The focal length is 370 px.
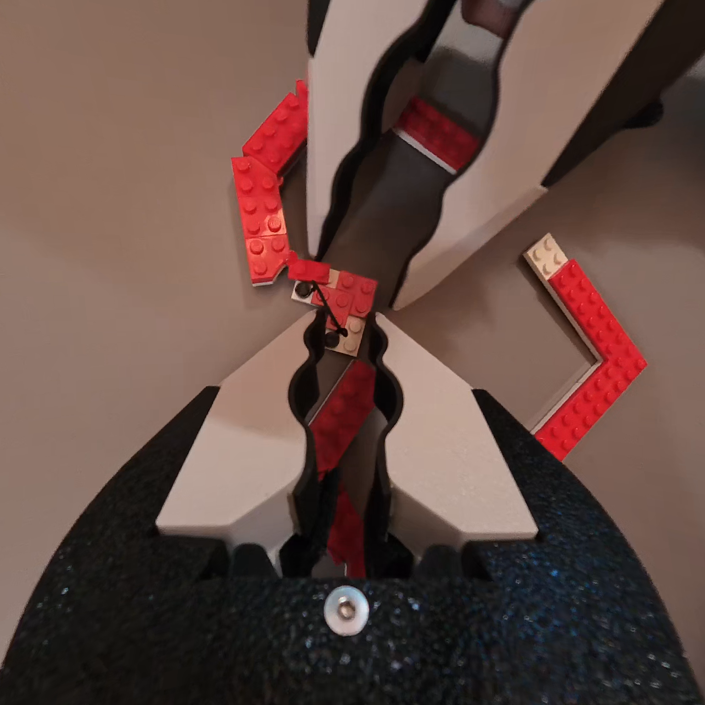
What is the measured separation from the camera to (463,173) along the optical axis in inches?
4.22

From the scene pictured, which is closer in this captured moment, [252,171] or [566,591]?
[566,591]

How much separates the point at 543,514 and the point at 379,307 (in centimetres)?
10.8

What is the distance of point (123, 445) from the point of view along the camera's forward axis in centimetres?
13.5

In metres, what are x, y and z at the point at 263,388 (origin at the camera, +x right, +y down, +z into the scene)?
(-0.023, 0.009, 0.094)

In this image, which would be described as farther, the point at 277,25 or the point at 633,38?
the point at 277,25

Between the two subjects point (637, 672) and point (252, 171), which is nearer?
point (637, 672)

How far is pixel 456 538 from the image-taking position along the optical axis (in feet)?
0.207

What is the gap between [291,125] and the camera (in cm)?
14.5

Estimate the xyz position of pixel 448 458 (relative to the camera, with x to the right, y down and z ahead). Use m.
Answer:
(0.020, 0.022, 0.077)

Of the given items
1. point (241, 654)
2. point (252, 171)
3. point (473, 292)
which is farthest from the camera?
point (473, 292)

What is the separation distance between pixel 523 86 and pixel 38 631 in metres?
0.141

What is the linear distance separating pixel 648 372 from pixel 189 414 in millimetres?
215

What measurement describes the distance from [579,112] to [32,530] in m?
0.209

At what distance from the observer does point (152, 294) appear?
141mm

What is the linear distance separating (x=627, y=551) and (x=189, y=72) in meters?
0.203

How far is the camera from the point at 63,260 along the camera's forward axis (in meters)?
0.134

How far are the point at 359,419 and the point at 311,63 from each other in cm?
12.0

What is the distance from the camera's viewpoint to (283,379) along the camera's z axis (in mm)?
97

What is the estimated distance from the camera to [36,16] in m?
0.137

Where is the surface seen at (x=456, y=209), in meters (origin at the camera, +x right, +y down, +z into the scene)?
(0.031, -0.043, 0.112)

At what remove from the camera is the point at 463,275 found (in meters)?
0.171

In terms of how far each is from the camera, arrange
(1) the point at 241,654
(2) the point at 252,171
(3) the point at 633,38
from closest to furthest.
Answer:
(1) the point at 241,654 → (3) the point at 633,38 → (2) the point at 252,171
